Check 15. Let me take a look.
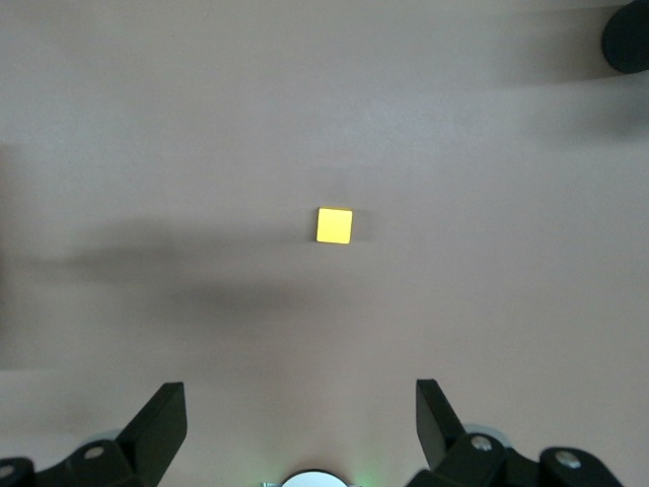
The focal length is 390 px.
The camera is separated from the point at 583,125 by 59 centimetres.
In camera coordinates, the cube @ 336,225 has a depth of 58 centimetres.
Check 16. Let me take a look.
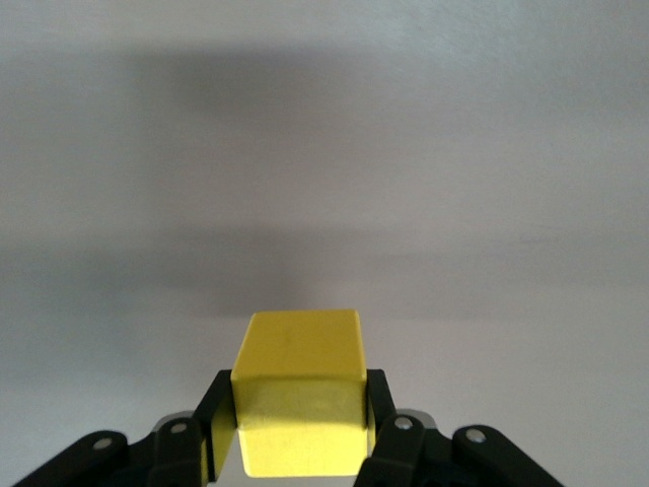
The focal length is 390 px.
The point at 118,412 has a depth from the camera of 33 centimetres.
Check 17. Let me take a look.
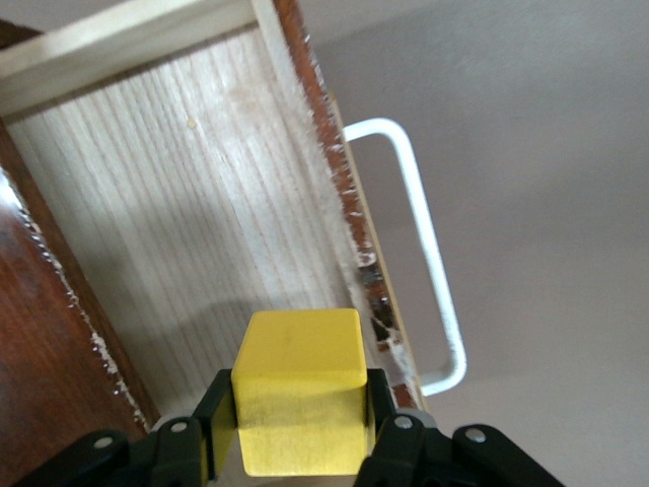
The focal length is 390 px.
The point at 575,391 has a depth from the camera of 40 centimetres.
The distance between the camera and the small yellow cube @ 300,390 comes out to 13 centimetres.
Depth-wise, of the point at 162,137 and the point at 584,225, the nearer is the point at 162,137.
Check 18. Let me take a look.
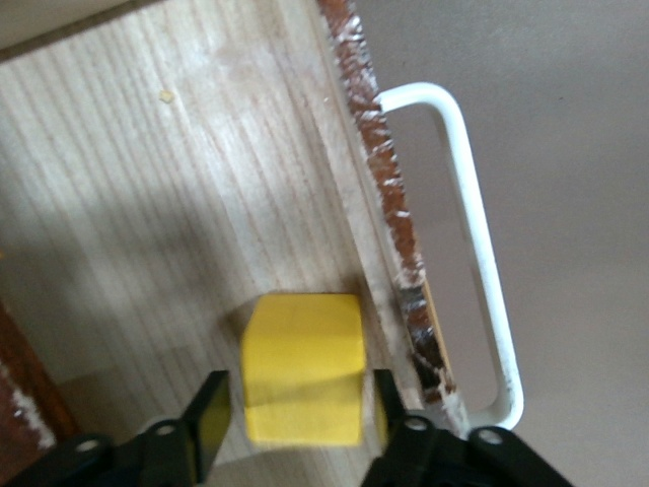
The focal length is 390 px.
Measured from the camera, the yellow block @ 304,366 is 15 centimetres away.
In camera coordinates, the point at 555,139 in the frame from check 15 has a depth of 60 centimetres.
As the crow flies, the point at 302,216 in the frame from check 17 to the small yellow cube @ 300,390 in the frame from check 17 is 12 centimetres.
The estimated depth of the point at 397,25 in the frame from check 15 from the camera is 57 centimetres.
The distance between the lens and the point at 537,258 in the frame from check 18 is 31 centimetres.
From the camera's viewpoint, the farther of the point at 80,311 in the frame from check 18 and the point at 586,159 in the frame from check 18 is the point at 586,159 in the frame from check 18.
